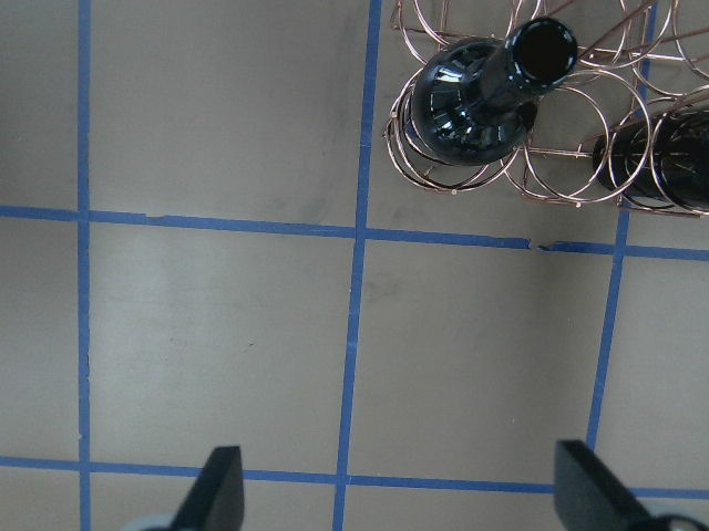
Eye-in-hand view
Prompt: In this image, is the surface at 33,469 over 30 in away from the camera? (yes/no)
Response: no

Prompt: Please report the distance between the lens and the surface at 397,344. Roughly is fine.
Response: 0.47 m

